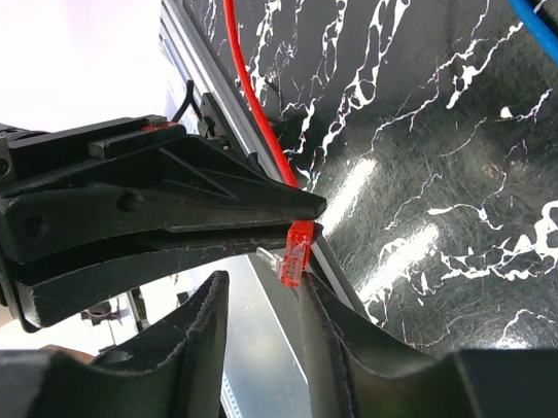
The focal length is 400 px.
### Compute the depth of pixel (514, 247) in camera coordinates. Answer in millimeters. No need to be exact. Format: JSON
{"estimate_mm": 224}

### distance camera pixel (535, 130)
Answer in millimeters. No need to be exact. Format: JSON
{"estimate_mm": 203}

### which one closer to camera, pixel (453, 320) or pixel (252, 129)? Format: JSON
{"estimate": "pixel (453, 320)"}

